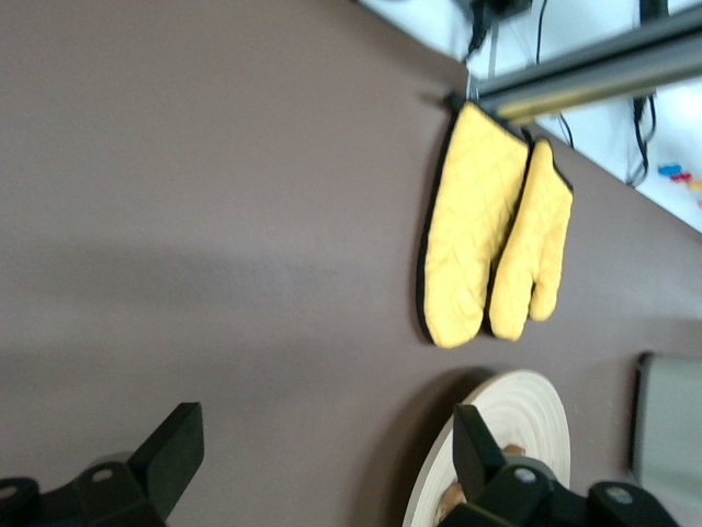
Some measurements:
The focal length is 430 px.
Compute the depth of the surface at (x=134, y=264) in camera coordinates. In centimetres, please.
The camera is 24.1 centimetres from the surface at (x=134, y=264).
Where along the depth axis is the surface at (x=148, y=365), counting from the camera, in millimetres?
About 247 millimetres from the camera.
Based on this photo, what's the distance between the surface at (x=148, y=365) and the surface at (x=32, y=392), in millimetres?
The distance is about 55 millimetres.
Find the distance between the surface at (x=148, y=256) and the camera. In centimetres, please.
It's 24.5 centimetres away.
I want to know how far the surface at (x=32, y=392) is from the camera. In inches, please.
About 8.4 inches.
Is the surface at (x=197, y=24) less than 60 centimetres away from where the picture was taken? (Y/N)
Y.
